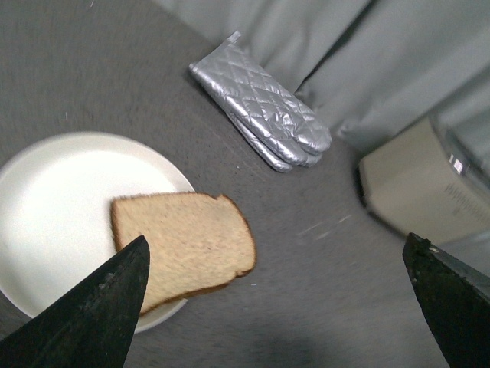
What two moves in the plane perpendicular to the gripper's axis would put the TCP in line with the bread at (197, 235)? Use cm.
Left: 5.6cm and down: 12.6cm.
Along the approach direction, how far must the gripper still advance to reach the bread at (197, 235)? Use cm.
16.1cm.
